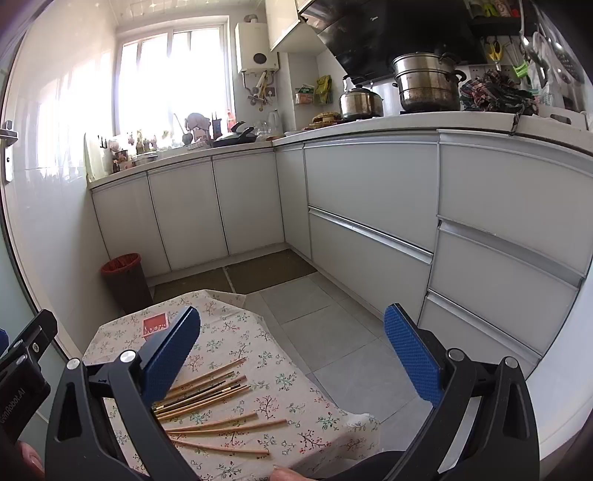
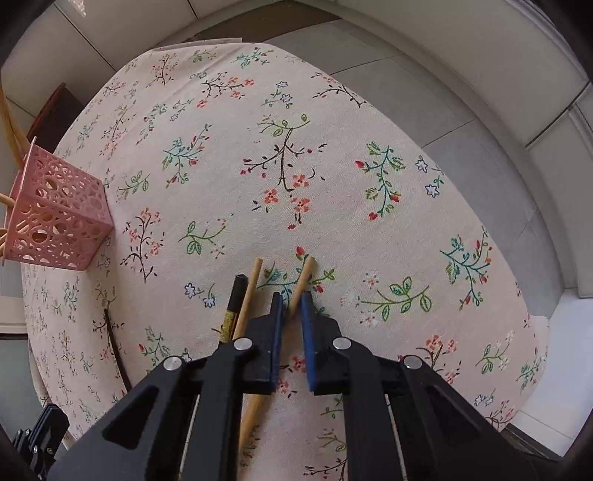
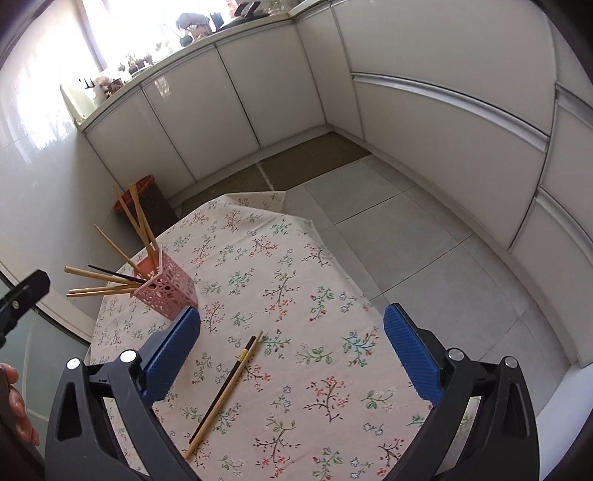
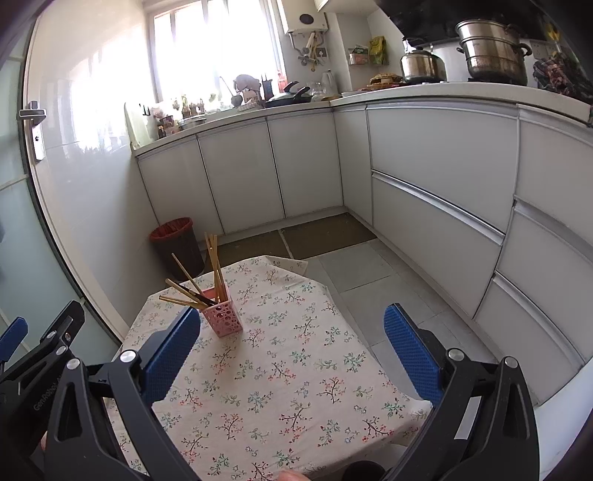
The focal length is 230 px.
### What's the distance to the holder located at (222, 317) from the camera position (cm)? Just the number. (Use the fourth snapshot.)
49.2

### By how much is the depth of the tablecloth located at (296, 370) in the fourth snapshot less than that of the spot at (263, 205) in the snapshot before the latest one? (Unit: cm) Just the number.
20.1

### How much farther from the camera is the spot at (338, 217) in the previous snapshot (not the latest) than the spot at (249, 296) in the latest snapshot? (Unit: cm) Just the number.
15.1

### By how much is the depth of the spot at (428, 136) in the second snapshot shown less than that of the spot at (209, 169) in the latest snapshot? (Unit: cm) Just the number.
80.9

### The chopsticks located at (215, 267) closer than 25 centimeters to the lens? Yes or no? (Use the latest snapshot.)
No.

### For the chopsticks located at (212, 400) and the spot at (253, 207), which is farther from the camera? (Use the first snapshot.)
spot at (253, 207)

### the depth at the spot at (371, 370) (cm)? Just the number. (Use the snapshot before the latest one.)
22.6

